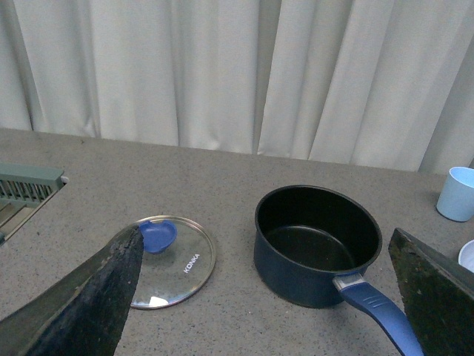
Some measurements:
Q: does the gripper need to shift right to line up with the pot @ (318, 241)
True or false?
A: true
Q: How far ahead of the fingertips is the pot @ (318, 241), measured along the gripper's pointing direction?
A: 291 millimetres
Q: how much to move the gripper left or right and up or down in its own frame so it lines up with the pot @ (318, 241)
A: right 125 millimetres, down 258 millimetres
